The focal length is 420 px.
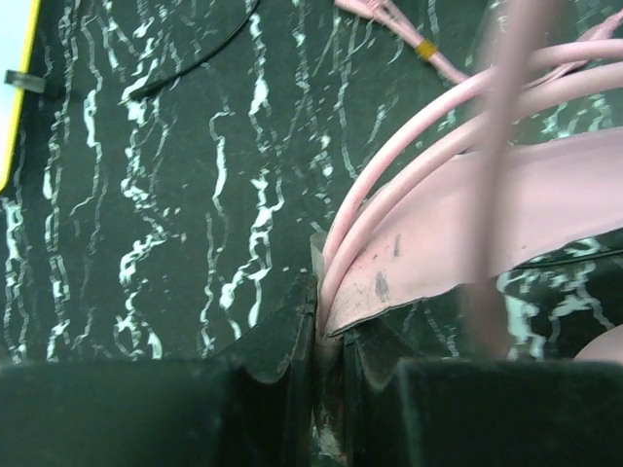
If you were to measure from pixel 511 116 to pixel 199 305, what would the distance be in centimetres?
31.0

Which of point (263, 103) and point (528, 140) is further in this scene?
point (263, 103)

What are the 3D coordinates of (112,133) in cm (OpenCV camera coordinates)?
(-18.1, -9.1, 39.4)

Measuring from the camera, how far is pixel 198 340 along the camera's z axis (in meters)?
0.360

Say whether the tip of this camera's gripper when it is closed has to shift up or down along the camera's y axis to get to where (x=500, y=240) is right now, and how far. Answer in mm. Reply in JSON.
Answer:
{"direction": "up", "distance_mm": 18}

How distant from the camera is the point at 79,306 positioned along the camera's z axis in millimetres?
411

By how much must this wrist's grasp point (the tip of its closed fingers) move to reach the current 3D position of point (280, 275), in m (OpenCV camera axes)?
(-0.029, 0.014, 0.181)

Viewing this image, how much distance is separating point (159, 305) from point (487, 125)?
33.9cm

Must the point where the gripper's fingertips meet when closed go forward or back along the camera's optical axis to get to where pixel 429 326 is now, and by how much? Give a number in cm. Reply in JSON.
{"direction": "forward", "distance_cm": 13.9}

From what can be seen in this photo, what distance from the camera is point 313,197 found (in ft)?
1.049

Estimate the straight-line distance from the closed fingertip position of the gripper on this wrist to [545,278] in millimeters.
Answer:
182

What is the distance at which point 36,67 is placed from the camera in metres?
0.428

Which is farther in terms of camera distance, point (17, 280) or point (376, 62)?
point (17, 280)

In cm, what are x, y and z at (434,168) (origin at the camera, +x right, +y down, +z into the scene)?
(3.1, -1.6, 10.3)

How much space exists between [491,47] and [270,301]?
0.241m

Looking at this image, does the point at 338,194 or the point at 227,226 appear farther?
the point at 227,226

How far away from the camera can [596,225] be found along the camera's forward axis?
0.088 meters

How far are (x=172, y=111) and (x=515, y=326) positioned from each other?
31.9 cm

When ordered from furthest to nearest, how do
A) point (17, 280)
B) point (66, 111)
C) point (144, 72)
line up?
point (17, 280)
point (66, 111)
point (144, 72)

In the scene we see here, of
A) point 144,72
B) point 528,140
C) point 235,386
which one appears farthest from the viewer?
point 144,72

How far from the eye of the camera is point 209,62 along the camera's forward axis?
1.162ft

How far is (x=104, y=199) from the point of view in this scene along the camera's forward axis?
39.8cm

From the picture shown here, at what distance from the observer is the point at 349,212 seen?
0.122 m

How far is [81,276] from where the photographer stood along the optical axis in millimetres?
410

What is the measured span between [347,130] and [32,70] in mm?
335

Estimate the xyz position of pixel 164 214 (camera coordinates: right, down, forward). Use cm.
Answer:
(-12.6, -1.6, 37.2)

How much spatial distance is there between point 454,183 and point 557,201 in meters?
0.025
